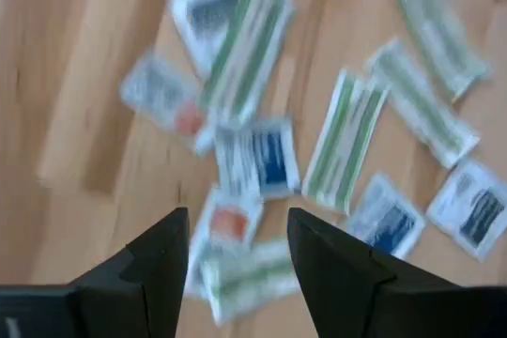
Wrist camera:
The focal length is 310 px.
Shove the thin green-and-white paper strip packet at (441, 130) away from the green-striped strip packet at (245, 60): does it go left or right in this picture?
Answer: right
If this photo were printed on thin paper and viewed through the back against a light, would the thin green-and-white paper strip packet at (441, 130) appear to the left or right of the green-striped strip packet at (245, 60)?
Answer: left
